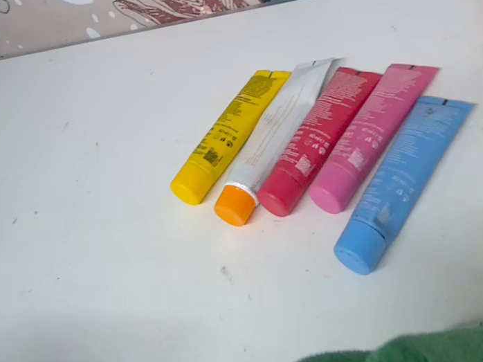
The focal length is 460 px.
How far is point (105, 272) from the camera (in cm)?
38.0
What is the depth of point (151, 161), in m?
0.439
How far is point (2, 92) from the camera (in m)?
0.628
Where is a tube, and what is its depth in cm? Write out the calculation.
Position in the image: (431, 127)
Endpoints: (349, 267), (447, 100)
Size in the image = √((447 - 349)² + (267 - 100)²) = 194 px
Real size ≈ 14.1 cm
Depth = focal length · real size / size in the image = 460 · 14.1 / 194 = 33.4 cm
